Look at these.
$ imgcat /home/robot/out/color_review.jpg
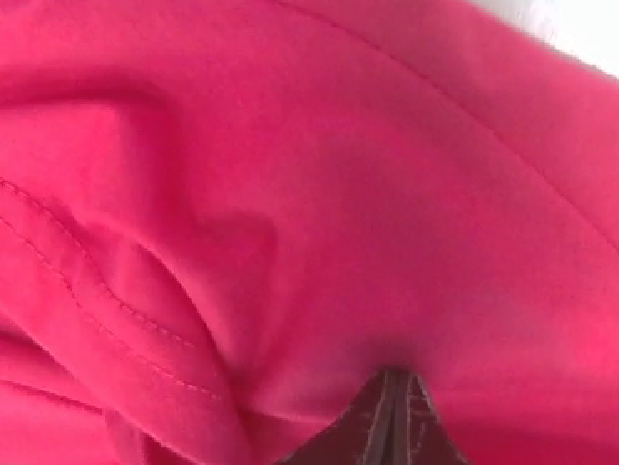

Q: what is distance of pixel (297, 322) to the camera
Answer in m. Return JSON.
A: {"answer_m": 0.153}
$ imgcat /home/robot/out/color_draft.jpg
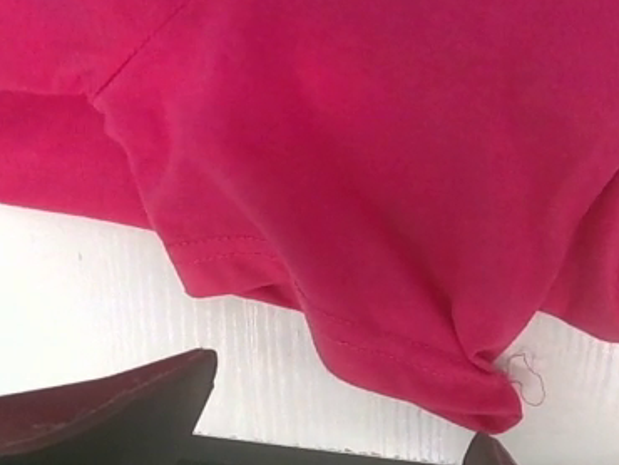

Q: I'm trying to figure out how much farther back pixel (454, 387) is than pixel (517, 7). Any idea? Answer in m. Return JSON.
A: {"answer_m": 0.041}
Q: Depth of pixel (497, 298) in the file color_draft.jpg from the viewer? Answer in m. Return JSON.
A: {"answer_m": 0.209}
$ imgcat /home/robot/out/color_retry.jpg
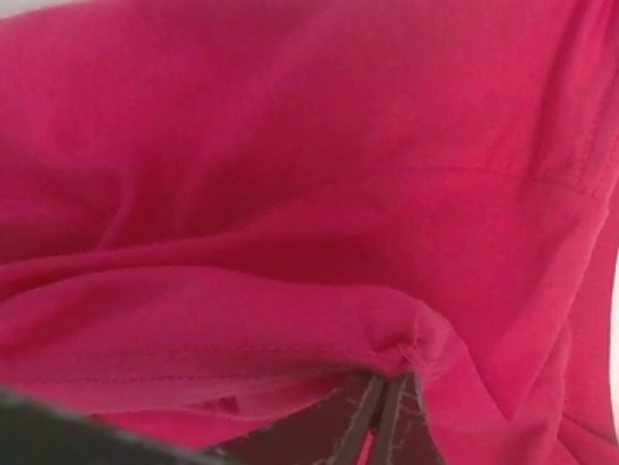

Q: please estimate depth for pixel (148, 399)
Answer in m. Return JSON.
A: {"answer_m": 0.217}
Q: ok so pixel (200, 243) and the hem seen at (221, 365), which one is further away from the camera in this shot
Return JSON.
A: {"answer": "pixel (200, 243)"}
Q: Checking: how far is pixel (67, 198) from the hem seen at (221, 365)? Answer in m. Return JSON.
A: {"answer_m": 0.096}
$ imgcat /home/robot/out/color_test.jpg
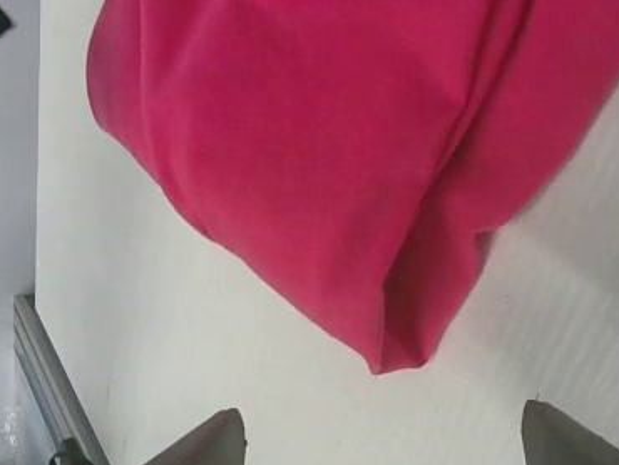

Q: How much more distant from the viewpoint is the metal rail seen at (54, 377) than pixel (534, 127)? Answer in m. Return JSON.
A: {"answer_m": 0.444}
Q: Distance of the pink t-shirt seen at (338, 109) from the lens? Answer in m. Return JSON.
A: {"answer_m": 0.189}
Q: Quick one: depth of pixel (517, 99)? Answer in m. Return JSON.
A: {"answer_m": 0.168}
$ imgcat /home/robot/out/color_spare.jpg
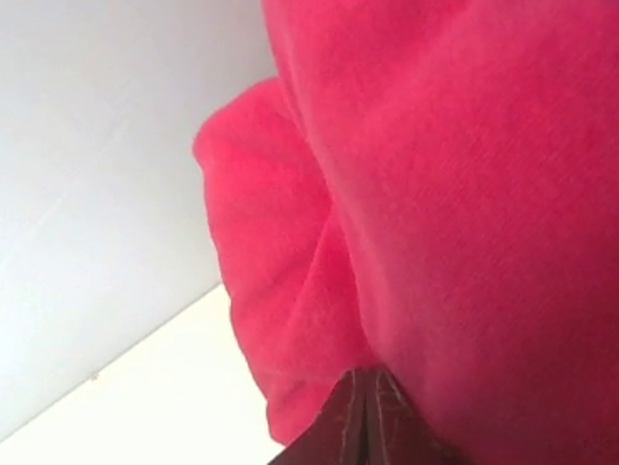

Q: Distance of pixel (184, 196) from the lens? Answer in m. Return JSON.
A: {"answer_m": 0.296}
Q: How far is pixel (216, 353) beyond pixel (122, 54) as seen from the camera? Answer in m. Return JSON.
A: {"answer_m": 0.202}
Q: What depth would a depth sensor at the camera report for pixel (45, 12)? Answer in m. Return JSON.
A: {"answer_m": 0.209}
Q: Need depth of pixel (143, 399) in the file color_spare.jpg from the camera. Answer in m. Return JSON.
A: {"answer_m": 0.479}
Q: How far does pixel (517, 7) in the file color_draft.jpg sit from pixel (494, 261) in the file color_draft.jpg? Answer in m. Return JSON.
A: {"answer_m": 0.076}
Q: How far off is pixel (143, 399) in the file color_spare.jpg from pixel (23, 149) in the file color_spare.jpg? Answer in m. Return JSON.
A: {"answer_m": 0.271}
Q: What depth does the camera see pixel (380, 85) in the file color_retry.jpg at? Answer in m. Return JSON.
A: {"answer_m": 0.241}
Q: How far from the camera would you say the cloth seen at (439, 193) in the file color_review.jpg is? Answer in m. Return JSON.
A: {"answer_m": 0.140}
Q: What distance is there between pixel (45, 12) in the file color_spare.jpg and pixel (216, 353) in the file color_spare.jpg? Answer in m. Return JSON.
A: {"answer_m": 0.262}
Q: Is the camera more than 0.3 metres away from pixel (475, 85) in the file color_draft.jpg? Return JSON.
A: {"answer": false}
